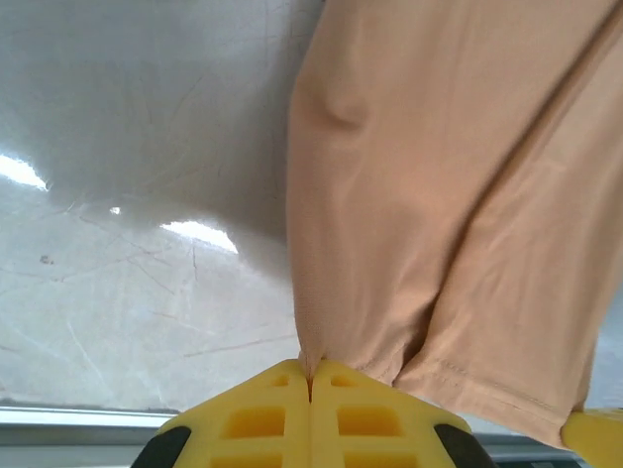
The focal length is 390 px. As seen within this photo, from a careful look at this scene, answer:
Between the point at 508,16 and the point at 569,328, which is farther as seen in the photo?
the point at 569,328

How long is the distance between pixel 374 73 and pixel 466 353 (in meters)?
0.14

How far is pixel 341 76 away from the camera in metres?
0.11

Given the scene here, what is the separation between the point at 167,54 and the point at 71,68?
0.02 metres

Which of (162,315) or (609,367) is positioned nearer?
(162,315)

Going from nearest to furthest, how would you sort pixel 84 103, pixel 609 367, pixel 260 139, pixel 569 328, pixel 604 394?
pixel 84 103
pixel 260 139
pixel 569 328
pixel 609 367
pixel 604 394

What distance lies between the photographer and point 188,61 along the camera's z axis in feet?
0.31

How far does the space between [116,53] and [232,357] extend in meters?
0.11

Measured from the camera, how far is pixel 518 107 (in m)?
0.14

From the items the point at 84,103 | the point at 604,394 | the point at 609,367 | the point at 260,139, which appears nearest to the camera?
the point at 84,103

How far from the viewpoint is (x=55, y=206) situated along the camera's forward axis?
9.9 cm

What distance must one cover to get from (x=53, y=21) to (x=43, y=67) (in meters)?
0.01

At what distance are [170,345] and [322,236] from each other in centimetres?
6.7

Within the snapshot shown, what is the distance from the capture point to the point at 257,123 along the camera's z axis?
0.357 ft

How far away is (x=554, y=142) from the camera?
0.15 meters

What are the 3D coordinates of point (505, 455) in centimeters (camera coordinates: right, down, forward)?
(17.7, 20.2, 35.2)

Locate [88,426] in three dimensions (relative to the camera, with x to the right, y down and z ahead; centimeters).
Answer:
(-8.1, 7.0, 13.8)

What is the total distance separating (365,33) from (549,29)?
2.76 inches

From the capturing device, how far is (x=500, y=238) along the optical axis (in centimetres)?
16.4

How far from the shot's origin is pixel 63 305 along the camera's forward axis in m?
0.11

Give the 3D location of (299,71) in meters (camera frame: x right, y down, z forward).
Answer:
(-0.003, -0.044, 0.106)

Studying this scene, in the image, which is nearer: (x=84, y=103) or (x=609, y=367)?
(x=84, y=103)

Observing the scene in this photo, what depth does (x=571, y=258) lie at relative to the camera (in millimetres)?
197
